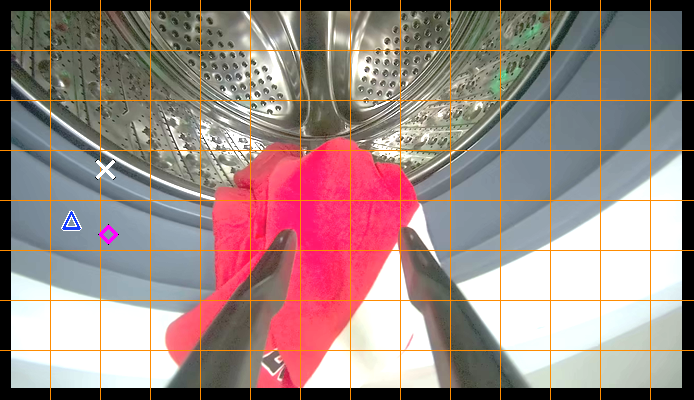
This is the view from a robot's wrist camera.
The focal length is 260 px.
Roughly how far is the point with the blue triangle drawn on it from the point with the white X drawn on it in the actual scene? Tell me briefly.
roughly 43 millimetres
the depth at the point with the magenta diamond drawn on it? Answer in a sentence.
It's 139 millimetres away.
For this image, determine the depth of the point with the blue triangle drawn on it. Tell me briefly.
Depth: 126 millimetres.
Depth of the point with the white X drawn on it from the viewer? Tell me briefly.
Roughly 155 millimetres.
